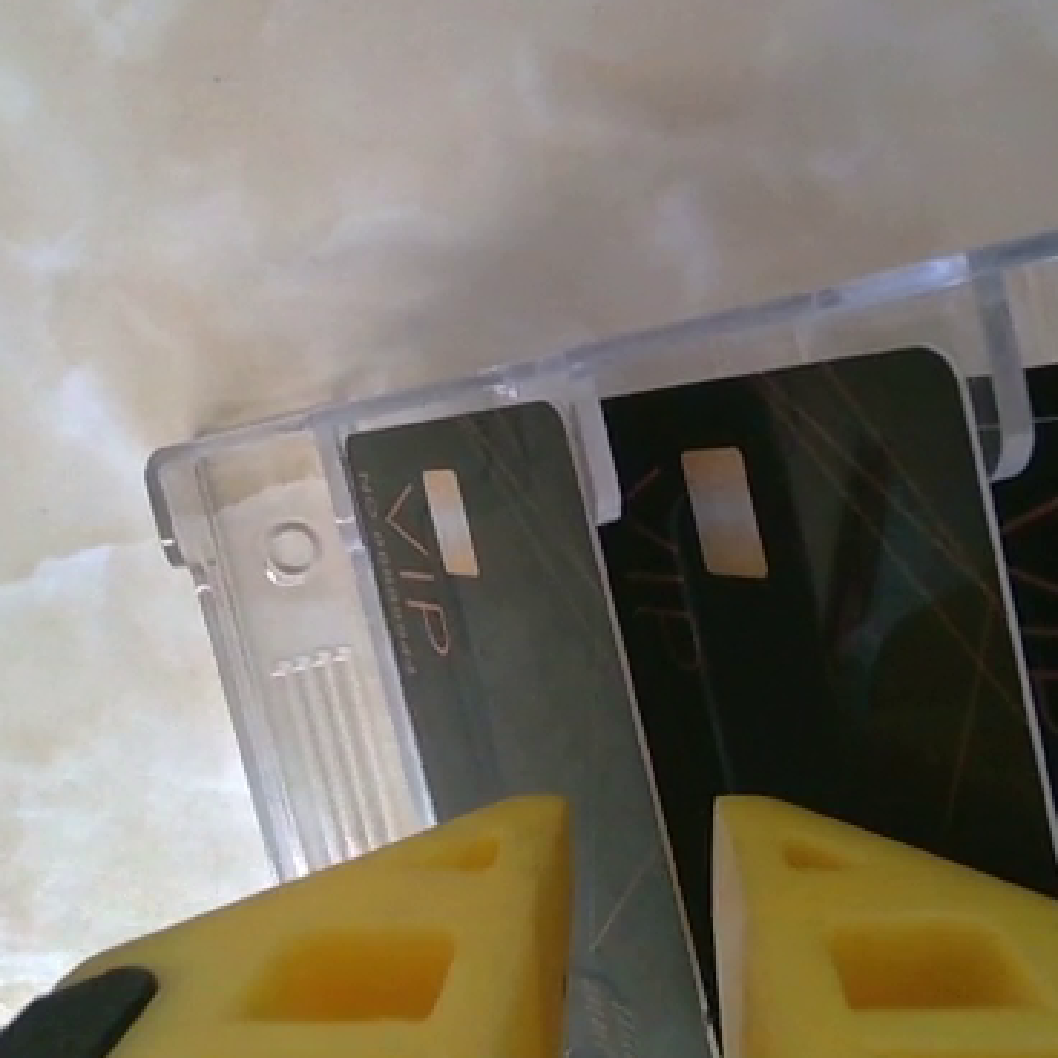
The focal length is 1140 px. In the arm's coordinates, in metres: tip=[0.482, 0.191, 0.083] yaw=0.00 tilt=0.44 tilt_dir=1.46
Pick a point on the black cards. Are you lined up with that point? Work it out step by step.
Black cards: pixel (826, 613)
Spot straight below the gripper: (640, 813)
Offset right in the picture ≈ 0.014 m
Offset up in the picture ≈ 0.020 m
Picture right, in the arm's axes = (cos(yaw), sin(yaw)) = (cos(0.00), sin(0.00)) = (1.000, 0.000)
Picture up, in the arm's axes = (-sin(yaw), cos(yaw)) = (0.000, 1.000)
Move = offset right · picture right + offset up · picture up = 0.014 · (1.000, 0.000) + 0.020 · (0.000, 1.000) = (0.014, 0.020) m
Target = tip + move = (0.482, 0.191) + (0.014, 0.020) = (0.496, 0.211) m
Length of the move = √(0.014² + 0.020²) = 0.024 m
Lined up (within 0.02 m)? 0.024 ≥ 0.02, so no
